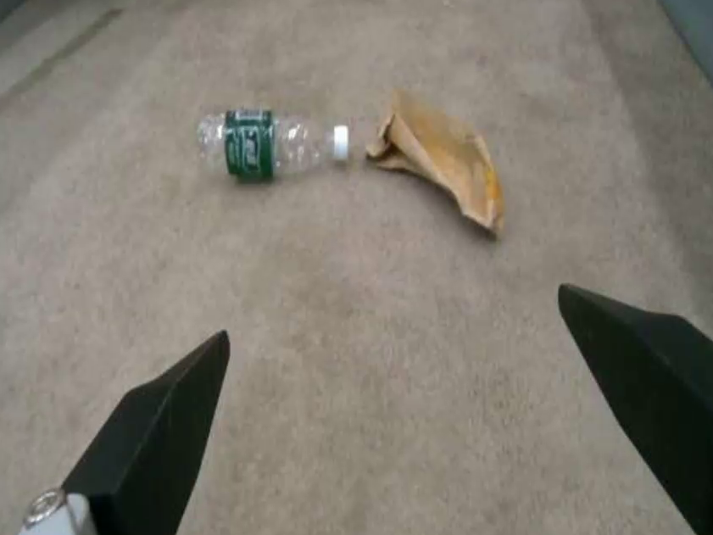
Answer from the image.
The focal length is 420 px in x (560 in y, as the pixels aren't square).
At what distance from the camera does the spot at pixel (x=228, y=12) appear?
82.4 centimetres
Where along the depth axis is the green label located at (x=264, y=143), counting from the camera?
46.9 centimetres
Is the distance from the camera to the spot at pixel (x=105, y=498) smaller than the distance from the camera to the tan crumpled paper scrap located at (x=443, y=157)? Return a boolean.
true
